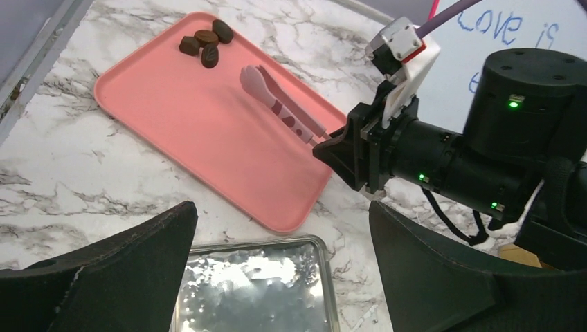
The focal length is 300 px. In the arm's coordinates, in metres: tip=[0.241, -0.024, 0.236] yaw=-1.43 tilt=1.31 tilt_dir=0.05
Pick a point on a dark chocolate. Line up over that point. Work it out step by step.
Dark chocolate: pixel (221, 28)
Spot straight below the gripper: (223, 261)
Error right in the image ≈ -0.038 m
Error up in the image ≈ 0.327 m
Image right, in the arm's axes = (cos(yaw), sin(yaw)) = (cos(-1.43), sin(-1.43)) = (0.140, -0.990)
Image up, in the arm's axes = (-sin(yaw), cos(yaw)) = (0.990, 0.140)
Move = error right · image right + error up · image up = -0.038 · (0.140, -0.990) + 0.327 · (0.990, 0.140) = (0.318, 0.083) m
Target = tip + move = (0.241, -0.024) + (0.318, 0.083) = (0.559, 0.059) m
Distance to move = √(0.318² + 0.083²) = 0.329 m
Already lined up (within 0.02 m)? 0.329 ≥ 0.02, so no
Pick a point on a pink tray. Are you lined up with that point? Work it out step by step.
Pink tray: pixel (180, 102)
Spot straight below the gripper: (223, 261)
Error right in the image ≈ -0.075 m
Error up in the image ≈ 0.199 m
Image right, in the arm's axes = (cos(yaw), sin(yaw)) = (cos(-1.43), sin(-1.43)) = (0.140, -0.990)
Image up, in the arm's axes = (-sin(yaw), cos(yaw)) = (0.990, 0.140)
Move = error right · image right + error up · image up = -0.075 · (0.140, -0.990) + 0.199 · (0.990, 0.140) = (0.187, 0.102) m
Target = tip + move = (0.241, -0.024) + (0.187, 0.102) = (0.428, 0.078) m
Distance to move = √(0.187² + 0.102²) = 0.213 m
Lined up (within 0.02 m)? 0.213 ≥ 0.02, so no
